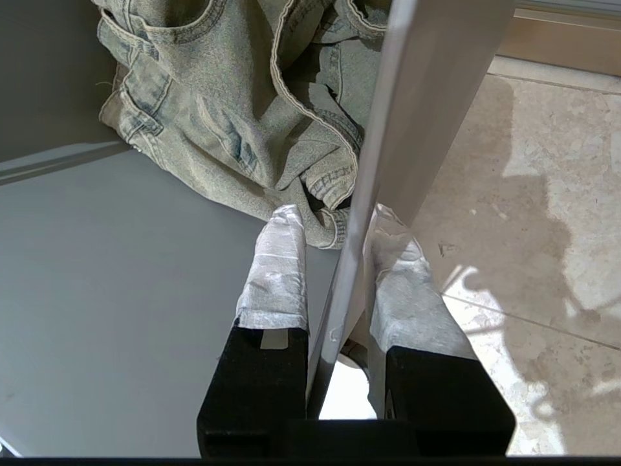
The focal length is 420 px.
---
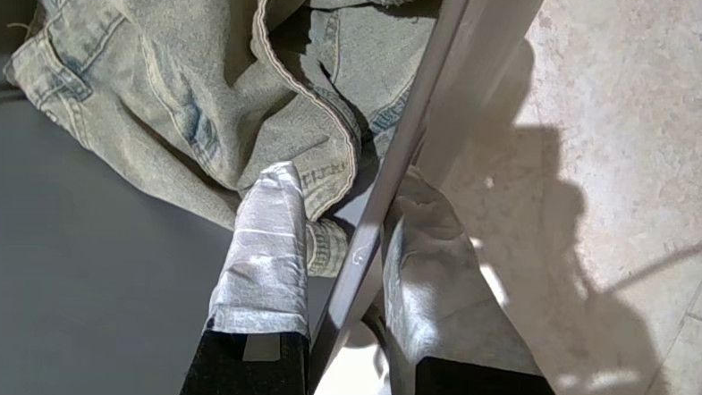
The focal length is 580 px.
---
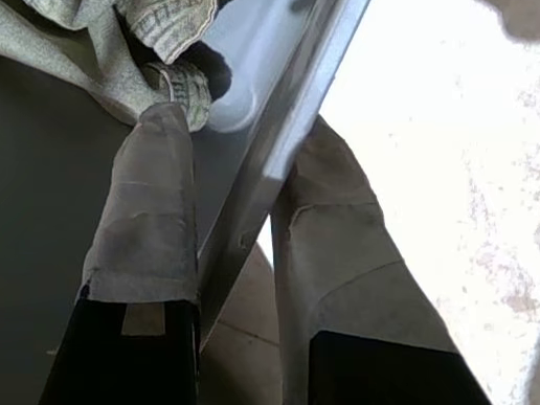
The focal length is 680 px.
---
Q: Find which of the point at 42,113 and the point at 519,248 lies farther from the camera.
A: the point at 519,248
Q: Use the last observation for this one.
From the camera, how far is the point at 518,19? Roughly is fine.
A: around 39 centimetres
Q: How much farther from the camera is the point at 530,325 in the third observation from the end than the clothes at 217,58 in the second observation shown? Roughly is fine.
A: 31 centimetres
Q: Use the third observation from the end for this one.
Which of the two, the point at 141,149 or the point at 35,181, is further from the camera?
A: the point at 141,149
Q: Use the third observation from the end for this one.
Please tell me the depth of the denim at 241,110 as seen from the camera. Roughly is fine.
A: around 29 centimetres
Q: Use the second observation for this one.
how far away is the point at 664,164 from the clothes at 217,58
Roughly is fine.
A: around 54 centimetres
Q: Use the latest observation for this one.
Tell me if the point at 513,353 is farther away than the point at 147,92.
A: yes
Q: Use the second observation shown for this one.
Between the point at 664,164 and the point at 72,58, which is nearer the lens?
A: the point at 72,58
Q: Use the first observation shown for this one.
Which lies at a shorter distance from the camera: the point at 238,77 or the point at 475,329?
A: the point at 238,77
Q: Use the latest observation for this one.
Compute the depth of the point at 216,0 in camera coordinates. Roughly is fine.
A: around 30 centimetres
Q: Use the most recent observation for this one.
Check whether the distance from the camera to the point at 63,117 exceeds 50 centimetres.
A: no
